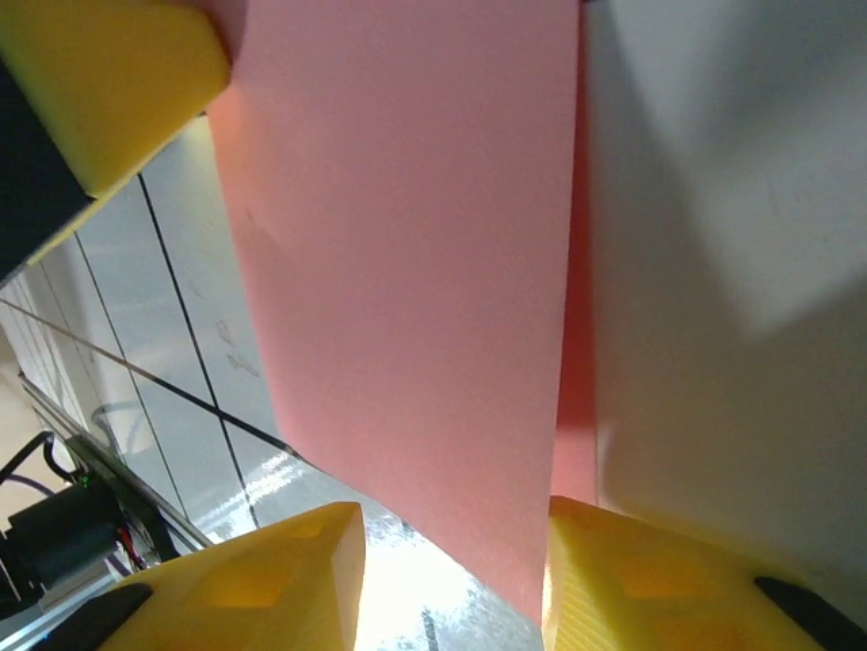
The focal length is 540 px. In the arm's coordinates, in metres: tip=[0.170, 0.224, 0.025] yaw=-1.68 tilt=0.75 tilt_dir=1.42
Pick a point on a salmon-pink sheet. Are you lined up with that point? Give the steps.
Salmon-pink sheet: pixel (396, 134)
Where the gripper would land, going straight down: (502, 480)
Error right in the image ≈ -0.022 m
Error up in the image ≈ 0.063 m
Image right, in the arm's axes = (cos(yaw), sin(yaw)) = (cos(-1.68), sin(-1.68)) = (-0.109, -0.994)
Image up, in the arm's axes = (-sin(yaw), cos(yaw)) = (0.994, -0.109)
Move = error right × image right + error up × image up = -0.022 × (-0.109, -0.994) + 0.063 × (0.994, -0.109) = (0.065, 0.015) m
New position = tip + move = (0.170, 0.224) + (0.065, 0.015) = (0.235, 0.239) m
Length of the move = √(0.065² + 0.015²) = 0.067 m
Lined up (within 0.02 m)? 0.067 ≥ 0.02, so no
